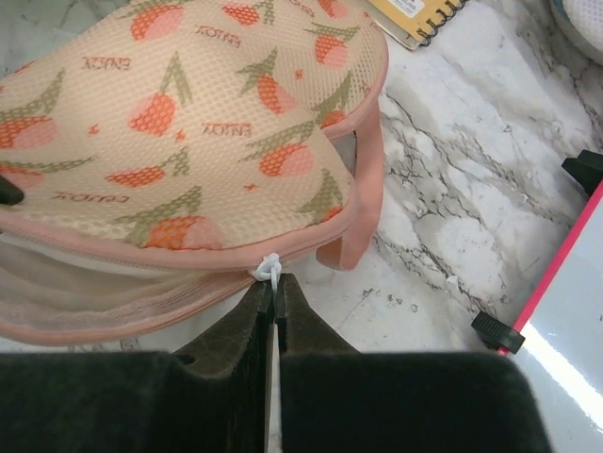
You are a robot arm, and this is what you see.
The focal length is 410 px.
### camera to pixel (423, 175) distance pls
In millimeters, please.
315 millimeters.

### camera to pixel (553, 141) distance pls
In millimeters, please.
334 millimeters.

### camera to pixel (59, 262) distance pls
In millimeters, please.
133 millimeters.

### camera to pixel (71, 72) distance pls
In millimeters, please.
164 millimeters.

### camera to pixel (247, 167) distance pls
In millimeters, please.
161 millimeters.

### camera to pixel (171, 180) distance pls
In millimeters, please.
149 millimeters.

